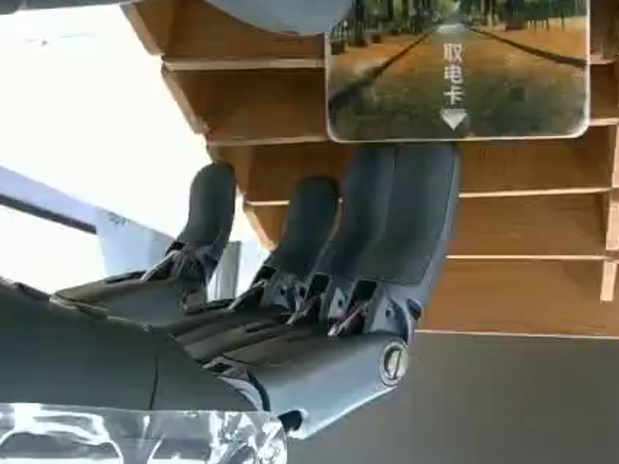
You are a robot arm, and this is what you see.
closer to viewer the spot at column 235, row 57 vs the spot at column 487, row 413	the spot at column 235, row 57
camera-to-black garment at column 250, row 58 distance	can't see any black garment
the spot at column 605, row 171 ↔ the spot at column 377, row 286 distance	6.7 cm
